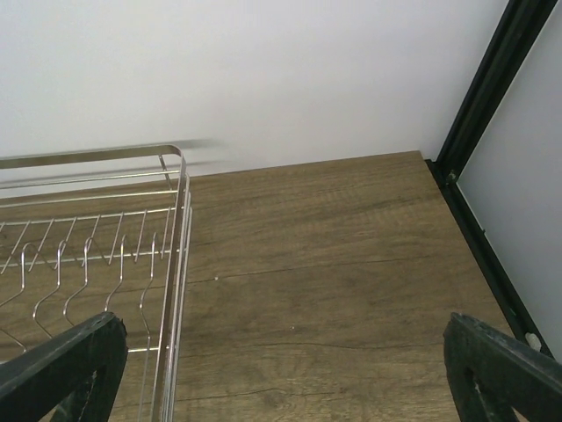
Q1. Which is closest to the camera between the point at (494,93) and the point at (346,382)?
A1. The point at (346,382).

Q2. Range to the point at (414,157)?
A2. 0.497 meters.

Q3. Looking at this photo, is the point at (537,261) or the point at (447,137) farther from where the picture was taken?
A3. The point at (447,137).

Q4. I'm trying to tell which is farther from the camera, the point at (194,193) or the point at (147,314).
A4. The point at (194,193).

Q5. Let me check the distance from the point at (537,261) to the point at (414,157).
A5. 0.200 meters.

